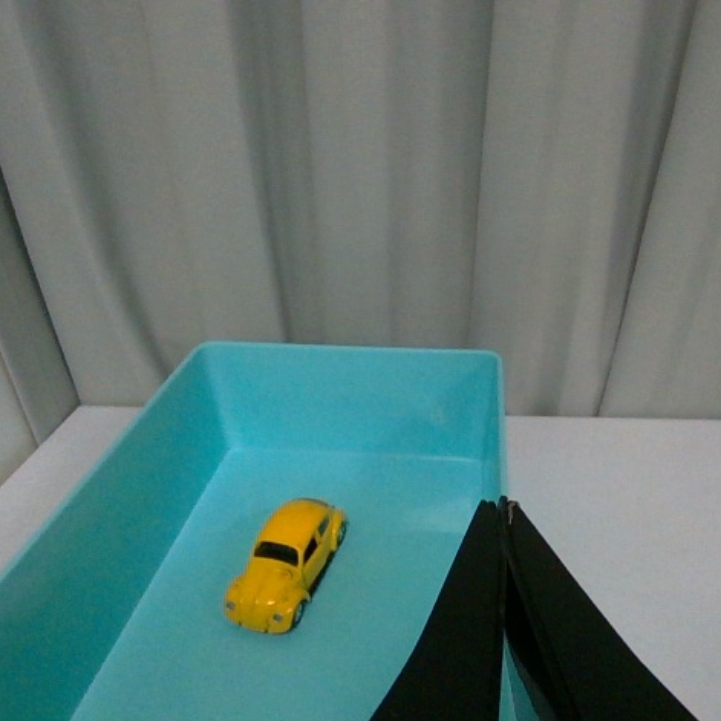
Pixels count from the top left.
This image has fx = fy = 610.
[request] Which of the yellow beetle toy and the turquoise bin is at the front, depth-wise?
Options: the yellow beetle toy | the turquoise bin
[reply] the yellow beetle toy
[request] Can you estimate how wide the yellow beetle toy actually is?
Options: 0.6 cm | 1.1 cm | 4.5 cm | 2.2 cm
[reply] 4.5 cm
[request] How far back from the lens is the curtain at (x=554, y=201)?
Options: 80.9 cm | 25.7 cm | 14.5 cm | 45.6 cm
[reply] 45.6 cm
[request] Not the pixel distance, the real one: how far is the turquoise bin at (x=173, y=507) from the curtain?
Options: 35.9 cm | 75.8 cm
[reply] 35.9 cm
